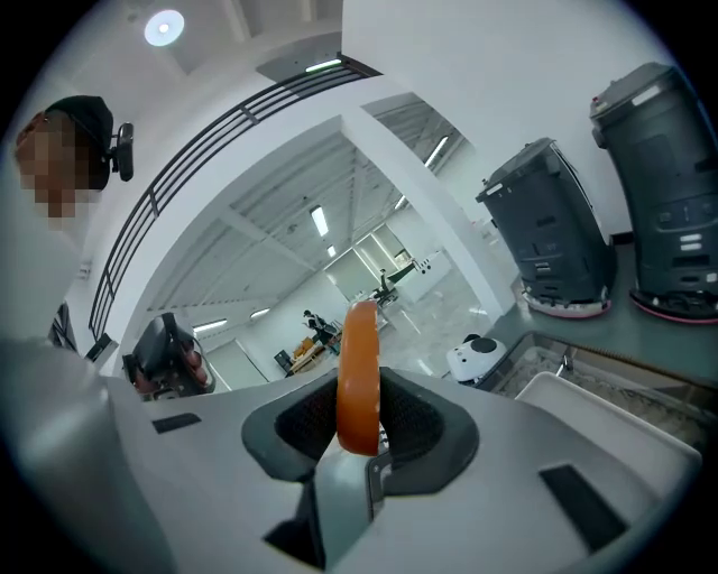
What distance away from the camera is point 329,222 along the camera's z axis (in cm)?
385.6

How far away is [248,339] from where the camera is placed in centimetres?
573.3

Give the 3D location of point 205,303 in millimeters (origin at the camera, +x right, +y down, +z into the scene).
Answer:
(-2970, 316, 2597)

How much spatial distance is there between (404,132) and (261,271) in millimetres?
3915

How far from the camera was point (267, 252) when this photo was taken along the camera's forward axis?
2.97 metres

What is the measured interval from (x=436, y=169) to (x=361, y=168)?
10.780ft

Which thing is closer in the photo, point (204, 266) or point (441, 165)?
point (204, 266)

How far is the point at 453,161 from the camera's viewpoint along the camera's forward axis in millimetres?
3671

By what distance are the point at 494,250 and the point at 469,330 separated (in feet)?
7.88

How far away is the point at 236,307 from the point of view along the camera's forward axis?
12.627ft

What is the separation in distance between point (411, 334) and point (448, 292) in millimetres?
1205

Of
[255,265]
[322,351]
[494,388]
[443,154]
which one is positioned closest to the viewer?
[494,388]

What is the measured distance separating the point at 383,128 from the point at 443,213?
918mm

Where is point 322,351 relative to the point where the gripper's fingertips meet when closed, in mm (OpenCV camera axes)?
(-1373, 2274, 5723)

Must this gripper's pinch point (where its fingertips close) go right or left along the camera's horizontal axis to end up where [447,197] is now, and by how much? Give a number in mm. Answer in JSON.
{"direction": "right", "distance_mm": 687}

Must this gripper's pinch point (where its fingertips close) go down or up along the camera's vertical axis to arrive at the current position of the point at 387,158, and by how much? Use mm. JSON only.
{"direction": "up", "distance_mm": 1098}

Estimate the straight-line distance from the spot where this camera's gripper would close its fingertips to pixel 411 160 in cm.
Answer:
155.4

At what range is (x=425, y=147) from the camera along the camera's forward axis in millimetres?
3005

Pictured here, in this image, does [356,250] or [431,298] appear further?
[356,250]

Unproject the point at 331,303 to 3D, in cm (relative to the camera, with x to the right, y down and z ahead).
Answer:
(-108.0, 60.6, 616.8)

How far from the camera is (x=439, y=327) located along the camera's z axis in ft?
7.97

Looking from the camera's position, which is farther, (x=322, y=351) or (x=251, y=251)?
(x=322, y=351)

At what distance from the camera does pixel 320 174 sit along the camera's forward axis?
2123 mm

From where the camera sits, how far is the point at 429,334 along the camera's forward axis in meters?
2.48

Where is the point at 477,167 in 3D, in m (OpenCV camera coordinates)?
(2.871, -2.948, 3.216)

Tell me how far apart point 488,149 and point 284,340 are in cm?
724.2

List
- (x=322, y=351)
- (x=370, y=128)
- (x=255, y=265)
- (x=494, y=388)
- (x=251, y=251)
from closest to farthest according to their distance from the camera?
(x=494, y=388), (x=370, y=128), (x=251, y=251), (x=255, y=265), (x=322, y=351)
